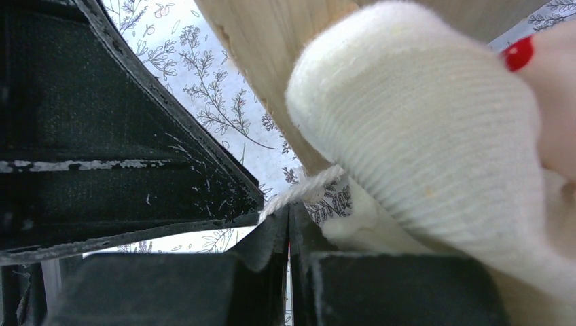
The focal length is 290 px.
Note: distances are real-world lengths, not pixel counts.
Based on this photo, what's the distance between the point at (140, 143) and the point at (115, 198)?
0.017 metres

Based on this photo, what's the distance between the point at (167, 108) and the point at (158, 134)?
0.008 metres

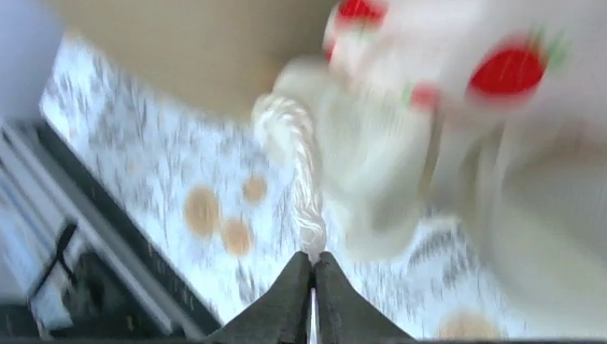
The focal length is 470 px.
Based on this photo, what's the distance between the point at (407, 114) and the point at (407, 205)?
1) 0.029 metres 2) 0.056 metres
1

Based on this photo, what's the distance between the point at (192, 223) and the point at (297, 87)?
1) 0.335 metres 2) 0.237 metres 3) 0.168 metres
2

